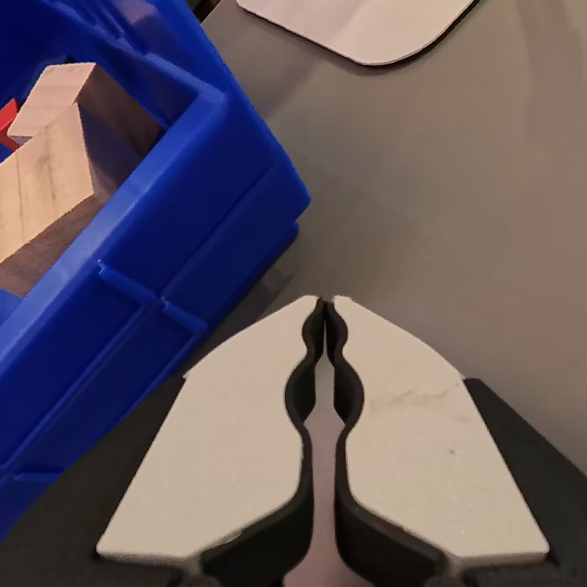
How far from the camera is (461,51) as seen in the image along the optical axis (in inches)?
8.26

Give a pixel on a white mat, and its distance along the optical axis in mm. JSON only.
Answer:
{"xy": [402, 12], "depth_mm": 233}

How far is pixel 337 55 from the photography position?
0.25m

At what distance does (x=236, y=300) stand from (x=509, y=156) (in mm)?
122

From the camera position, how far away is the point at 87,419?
165 millimetres

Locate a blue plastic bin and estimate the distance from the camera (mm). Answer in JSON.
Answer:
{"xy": [72, 384], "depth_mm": 154}

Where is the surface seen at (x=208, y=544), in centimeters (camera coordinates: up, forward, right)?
(-3.5, 6.2, -1.1)

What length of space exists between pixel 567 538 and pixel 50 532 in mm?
73

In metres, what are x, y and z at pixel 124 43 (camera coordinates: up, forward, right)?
(0.087, 0.180, -0.059)

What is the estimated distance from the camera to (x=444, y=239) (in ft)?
0.57

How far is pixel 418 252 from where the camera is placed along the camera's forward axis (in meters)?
0.18

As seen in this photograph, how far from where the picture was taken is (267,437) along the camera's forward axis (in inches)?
3.11

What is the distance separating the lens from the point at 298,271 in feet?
0.66

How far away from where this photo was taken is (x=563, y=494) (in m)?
0.07
